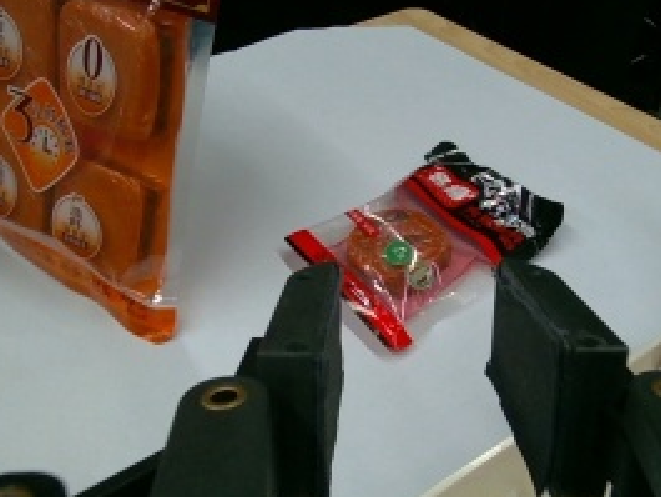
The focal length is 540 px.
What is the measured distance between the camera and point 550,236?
1.096ft

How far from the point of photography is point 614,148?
417mm

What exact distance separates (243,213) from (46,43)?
6.10 inches

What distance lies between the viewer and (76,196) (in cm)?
30.2

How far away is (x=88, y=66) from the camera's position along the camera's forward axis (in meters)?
0.272

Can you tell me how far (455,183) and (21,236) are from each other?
0.279 m

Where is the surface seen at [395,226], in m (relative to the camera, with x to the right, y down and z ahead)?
(0.041, -0.014, 0.337)

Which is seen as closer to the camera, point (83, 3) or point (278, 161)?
point (83, 3)

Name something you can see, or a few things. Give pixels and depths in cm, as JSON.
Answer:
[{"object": "small packet", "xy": [425, 250], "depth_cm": 32.3}]

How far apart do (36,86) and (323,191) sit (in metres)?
0.187

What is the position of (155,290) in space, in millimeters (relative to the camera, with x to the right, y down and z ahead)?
(-94, 23, 304)

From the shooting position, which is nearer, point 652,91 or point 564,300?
point 564,300

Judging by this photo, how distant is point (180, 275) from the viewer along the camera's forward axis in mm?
350

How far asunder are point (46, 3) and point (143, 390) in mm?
197

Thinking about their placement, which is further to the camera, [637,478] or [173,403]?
[173,403]

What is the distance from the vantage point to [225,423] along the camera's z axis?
0.064 metres

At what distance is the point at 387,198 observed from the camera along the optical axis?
359 mm

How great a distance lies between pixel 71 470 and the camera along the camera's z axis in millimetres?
261
